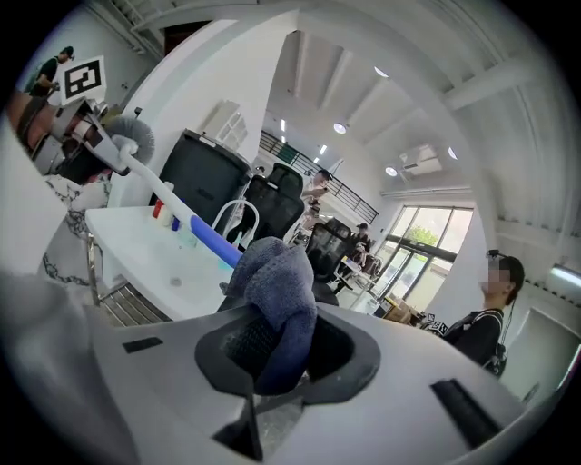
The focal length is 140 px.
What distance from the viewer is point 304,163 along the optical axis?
5505mm

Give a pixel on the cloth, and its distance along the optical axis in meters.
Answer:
[277,300], 0.079 meters

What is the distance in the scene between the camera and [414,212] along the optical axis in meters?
4.090

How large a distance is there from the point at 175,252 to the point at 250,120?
2.789m

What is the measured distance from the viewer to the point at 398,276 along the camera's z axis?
3.798 meters

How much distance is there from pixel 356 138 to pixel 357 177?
165.8 centimetres

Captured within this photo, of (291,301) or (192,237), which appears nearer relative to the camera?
(291,301)

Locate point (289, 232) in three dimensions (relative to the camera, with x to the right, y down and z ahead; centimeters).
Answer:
(-1.7, -0.8, 99.0)

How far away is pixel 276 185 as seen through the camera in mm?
882

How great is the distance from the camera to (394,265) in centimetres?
409.4

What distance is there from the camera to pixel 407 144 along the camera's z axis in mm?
3291

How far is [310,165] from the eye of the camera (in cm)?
554.4

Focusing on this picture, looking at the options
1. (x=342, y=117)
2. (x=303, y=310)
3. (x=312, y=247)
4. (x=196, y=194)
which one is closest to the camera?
(x=303, y=310)

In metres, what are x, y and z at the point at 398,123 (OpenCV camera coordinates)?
(3.299, -3.353, 2.888)

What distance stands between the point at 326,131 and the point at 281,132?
71.00 inches

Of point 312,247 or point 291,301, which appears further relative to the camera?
point 312,247

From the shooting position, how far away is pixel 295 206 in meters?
0.874

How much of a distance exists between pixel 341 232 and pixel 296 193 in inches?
34.25
